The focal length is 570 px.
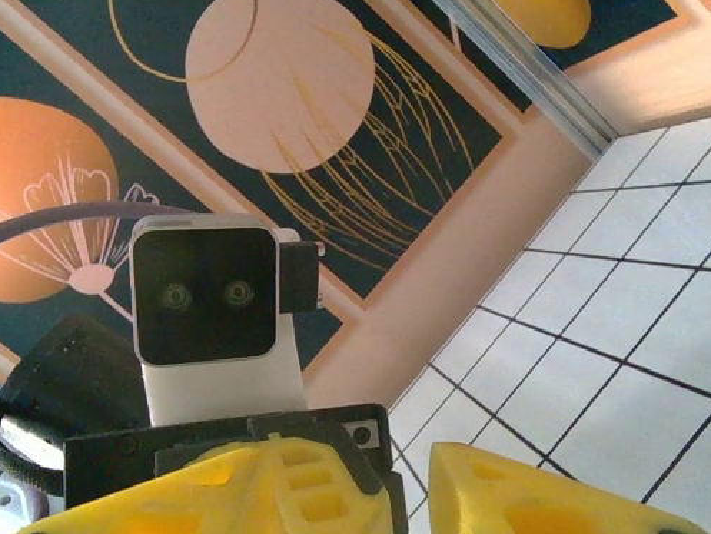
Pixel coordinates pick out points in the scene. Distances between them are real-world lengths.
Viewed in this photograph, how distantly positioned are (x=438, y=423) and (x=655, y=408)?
0.267 metres

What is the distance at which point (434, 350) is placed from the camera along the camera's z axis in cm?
80.7

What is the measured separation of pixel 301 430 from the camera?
153 millimetres

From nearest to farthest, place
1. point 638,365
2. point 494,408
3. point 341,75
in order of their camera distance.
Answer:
1. point 638,365
2. point 494,408
3. point 341,75

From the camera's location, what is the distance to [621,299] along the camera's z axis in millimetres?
523

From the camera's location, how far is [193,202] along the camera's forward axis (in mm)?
745

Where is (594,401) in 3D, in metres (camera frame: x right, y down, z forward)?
(0.193, 0.109, 0.461)

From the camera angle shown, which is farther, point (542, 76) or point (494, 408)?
point (542, 76)

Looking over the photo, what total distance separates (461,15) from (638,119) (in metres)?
0.275

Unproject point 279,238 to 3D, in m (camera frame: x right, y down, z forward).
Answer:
(-0.024, -0.009, 0.175)

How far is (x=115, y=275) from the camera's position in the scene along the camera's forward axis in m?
0.733

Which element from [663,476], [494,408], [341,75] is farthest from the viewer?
[341,75]

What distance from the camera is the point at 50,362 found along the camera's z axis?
219mm

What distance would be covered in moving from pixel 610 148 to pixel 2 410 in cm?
76.9

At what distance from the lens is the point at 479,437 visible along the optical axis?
1.811 feet

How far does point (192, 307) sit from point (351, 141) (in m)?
0.639

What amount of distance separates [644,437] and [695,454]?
0.136 ft

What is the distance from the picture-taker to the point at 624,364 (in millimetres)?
463

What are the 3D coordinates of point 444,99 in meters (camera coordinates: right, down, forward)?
(0.124, -0.235, 0.795)

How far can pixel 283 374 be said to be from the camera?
0.598ft

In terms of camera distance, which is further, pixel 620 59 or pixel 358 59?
pixel 358 59

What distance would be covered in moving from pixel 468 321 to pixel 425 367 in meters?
0.084

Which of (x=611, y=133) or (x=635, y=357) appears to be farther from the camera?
(x=611, y=133)
